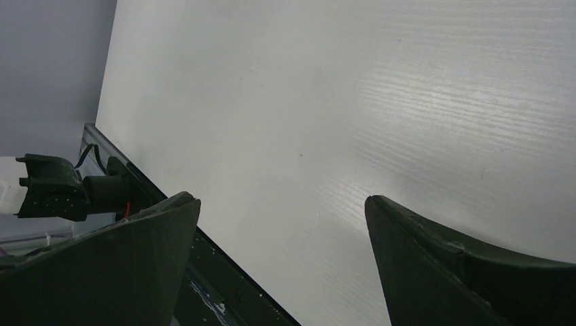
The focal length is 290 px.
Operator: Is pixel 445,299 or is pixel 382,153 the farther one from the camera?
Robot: Pixel 382,153
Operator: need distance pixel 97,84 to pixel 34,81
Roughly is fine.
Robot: 11 cm
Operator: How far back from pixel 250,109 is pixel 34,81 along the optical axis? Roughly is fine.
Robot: 26 cm
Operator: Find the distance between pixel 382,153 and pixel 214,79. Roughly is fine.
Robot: 24 cm
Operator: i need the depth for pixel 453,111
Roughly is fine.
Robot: 20 cm
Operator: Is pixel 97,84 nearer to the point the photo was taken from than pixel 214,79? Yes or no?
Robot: No
